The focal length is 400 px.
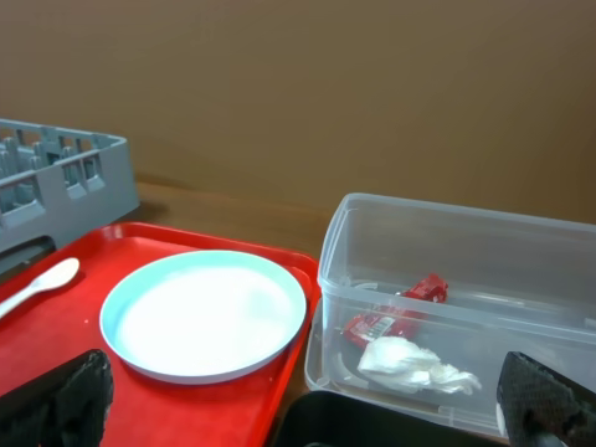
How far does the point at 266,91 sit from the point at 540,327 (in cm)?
47.4

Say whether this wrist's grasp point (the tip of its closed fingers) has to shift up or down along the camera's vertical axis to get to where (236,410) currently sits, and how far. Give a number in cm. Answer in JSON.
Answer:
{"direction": "down", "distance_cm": 10.3}

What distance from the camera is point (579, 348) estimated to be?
24.5cm

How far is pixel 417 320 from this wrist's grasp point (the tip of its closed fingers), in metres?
0.19

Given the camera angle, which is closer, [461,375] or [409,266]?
[461,375]

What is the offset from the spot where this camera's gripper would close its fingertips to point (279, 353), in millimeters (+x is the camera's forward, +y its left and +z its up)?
(253, 17, -77)

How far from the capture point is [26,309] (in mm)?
383

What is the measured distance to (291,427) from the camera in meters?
0.26

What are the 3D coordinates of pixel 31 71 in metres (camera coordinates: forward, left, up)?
(0.681, 0.449, 0.257)

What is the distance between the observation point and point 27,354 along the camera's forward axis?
1.099 feet

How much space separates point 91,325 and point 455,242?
36.3 centimetres

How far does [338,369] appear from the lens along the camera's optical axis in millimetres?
323

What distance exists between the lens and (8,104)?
0.72 m

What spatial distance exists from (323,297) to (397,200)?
17.5cm

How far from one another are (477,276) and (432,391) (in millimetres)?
175

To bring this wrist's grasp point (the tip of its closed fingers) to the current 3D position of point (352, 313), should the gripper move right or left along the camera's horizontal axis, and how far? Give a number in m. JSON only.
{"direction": "right", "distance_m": 0.036}

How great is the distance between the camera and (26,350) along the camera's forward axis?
338 millimetres

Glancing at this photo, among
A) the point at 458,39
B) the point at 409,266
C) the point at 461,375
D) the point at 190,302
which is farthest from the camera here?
the point at 458,39

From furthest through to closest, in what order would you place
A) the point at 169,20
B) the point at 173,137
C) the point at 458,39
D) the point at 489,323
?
the point at 173,137, the point at 169,20, the point at 458,39, the point at 489,323

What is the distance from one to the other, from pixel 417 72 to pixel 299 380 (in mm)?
415

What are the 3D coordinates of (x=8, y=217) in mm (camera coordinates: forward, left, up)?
(425, 304, 6)

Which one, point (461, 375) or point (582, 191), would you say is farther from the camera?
point (582, 191)

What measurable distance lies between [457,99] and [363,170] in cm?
16.1

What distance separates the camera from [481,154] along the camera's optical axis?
0.55 metres

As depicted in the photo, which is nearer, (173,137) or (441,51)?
(441,51)

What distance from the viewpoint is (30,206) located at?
1.469 feet

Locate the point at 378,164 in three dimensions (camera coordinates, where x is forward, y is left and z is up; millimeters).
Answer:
(593, -119, 87)
